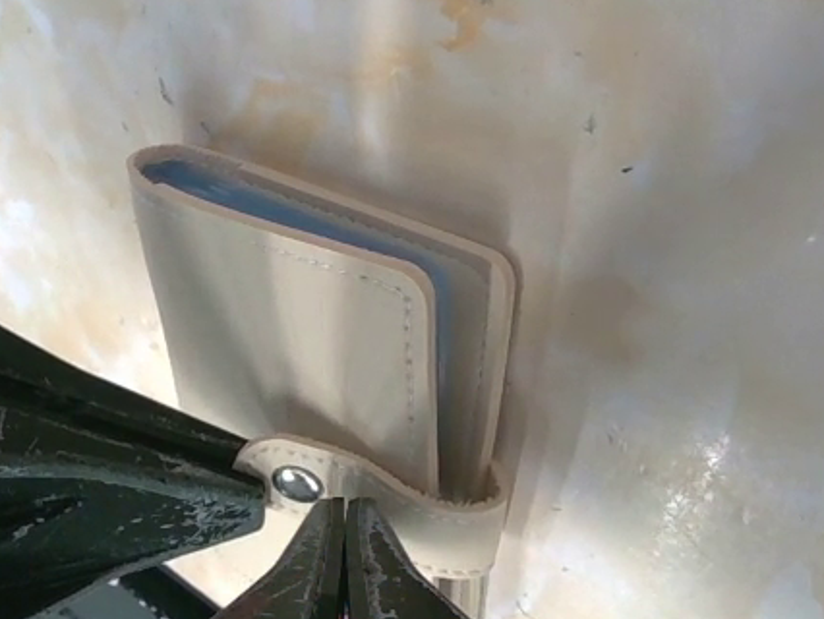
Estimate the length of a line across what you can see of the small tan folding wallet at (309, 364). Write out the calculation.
Actual size ≈ 5.1 cm
Edge pixels: (269, 480), (366, 206)
Apparent size = √((366 - 269)² + (480 - 206)²) = 291 px
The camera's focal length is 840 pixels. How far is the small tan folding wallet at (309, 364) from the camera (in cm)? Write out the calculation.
Depth = focal length × actual size / apparent size = 840 × 5.1 / 291 = 14.7 cm
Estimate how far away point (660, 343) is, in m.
0.12
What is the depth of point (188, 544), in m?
0.15
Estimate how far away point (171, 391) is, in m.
0.22
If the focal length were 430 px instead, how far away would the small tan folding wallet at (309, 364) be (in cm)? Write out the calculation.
Depth = focal length × actual size / apparent size = 430 × 5.1 / 291 = 7.5 cm
